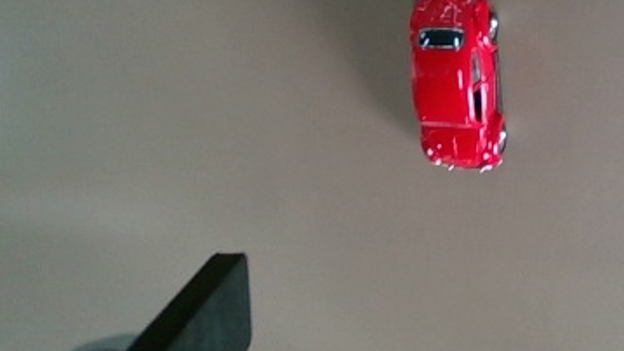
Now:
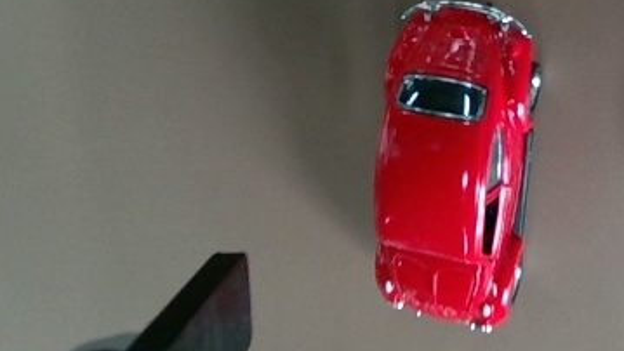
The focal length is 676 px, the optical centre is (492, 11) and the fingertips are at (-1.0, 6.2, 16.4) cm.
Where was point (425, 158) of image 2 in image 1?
[437, 74]
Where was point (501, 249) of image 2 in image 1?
[487, 117]
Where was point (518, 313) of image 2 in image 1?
[509, 160]
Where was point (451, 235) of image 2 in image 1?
[458, 114]
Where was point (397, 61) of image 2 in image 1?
[414, 23]
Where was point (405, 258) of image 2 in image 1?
[435, 131]
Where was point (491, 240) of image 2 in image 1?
[480, 113]
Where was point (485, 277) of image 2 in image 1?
[482, 137]
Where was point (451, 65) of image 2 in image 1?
[444, 20]
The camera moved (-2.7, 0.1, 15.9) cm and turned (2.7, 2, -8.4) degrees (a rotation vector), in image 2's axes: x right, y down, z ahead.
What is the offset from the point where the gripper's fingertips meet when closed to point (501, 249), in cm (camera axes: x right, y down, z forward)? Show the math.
In image 1: (487, 117)
Lens distortion: small
Without the rotation = (487, 117) rotated by (-2.7, -2, 8.4) degrees = (445, 146)
Disparity in y = 146 - 249 = -103 px
Pixels from centre = 146 - 11 = 135 px
Depth = (focal length * move down - pixels from centre * move ahead) / disparity = (676 * 0.1 - 135 * 15.9) / (-103) = (67.6 - 2146.5) / (-103) = -2078.9 / (-103) = 20.2 cm
Right of the camera = (x - centre x) * depth / focal length = (501 - 492) * 20.2 / 676 = 0.3 cm
Down from the camera = (y - centre y) * depth / focal length = (249 - 11) * 20.2 / 676 = 7.1 cm
Offset = (right, down, depth) - fingertips = (0.3, 7.1, 20.2) - (-1.0, 6.2, 16.4) = (1.3, 0.9, 3.8) cm
Would closing now pinch that exact spot? no
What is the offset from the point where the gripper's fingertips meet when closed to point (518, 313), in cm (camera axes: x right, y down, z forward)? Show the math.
In image 1: (509, 160)
Lens distortion: small
Without the rotation = (509, 160) rotated by (-2.7, -2, 8.4) degrees = (461, 193)
Disparity in y = 193 - 313 = -120 px
Pixels from centre = 193 - 11 = 182 px
Depth = (focal length * move down - pixels from centre * move ahead) / disparity = (676 * 0.1 - 182 * 15.9) / (-120) = (67.6 - 2893.8) / (-120) = -2826.2 / (-120) = 23.6 cm
Right of the camera = (x - centre x) * depth / focal length = (518 - 492) * 23.6 / 676 = 0.9 cm
Down from the camera = (y - centre y) * depth / focal length = (313 - 11) * 23.6 / 676 = 10.5 cm
Offset = (right, down, depth) - fingertips = (0.9, 10.5, 23.6) - (-1.0, 6.2, 16.4) = (1.9, 4.3, 7.2) cm
Would closing now pinch that exact spot? no
